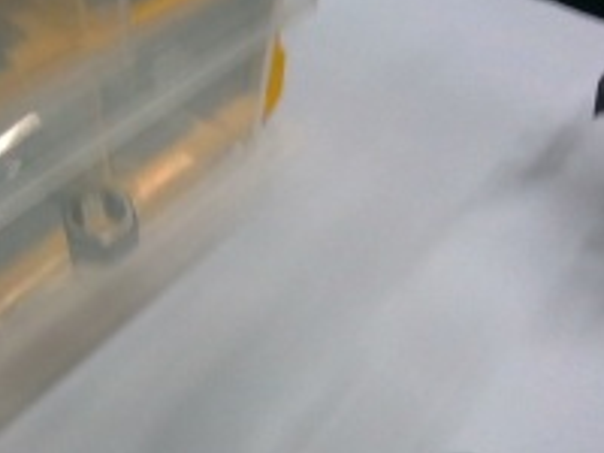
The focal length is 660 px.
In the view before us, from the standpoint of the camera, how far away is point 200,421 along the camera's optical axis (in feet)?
0.924

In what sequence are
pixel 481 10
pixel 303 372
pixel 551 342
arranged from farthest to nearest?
pixel 481 10, pixel 551 342, pixel 303 372

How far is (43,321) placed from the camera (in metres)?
0.301

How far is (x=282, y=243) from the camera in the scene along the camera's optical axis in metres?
0.351

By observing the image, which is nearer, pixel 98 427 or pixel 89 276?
pixel 98 427

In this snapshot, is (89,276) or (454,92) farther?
(454,92)

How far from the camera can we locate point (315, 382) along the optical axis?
301 millimetres

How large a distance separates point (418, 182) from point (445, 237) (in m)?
0.042

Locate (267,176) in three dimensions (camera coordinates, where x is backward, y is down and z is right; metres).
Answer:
(-0.383, -0.029, -0.021)

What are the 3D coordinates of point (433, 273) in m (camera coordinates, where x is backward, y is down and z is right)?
(-0.351, 0.024, 0.068)

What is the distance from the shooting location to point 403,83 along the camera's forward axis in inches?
18.01

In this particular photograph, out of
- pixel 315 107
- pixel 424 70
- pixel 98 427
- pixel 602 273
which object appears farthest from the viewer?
pixel 424 70

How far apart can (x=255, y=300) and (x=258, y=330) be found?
0.017 meters

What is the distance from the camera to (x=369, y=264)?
1.147 feet

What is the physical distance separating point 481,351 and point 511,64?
24.9 cm

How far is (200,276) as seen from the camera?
331 millimetres

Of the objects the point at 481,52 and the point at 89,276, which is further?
the point at 481,52

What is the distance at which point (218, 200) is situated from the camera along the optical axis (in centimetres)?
36.6

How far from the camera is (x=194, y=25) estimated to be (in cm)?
14.5

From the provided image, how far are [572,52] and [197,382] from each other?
1.254ft

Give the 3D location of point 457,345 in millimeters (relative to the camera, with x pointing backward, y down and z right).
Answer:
(-324, 57, 73)

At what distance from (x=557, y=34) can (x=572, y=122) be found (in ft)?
0.352

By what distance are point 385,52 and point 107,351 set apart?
30.0 centimetres
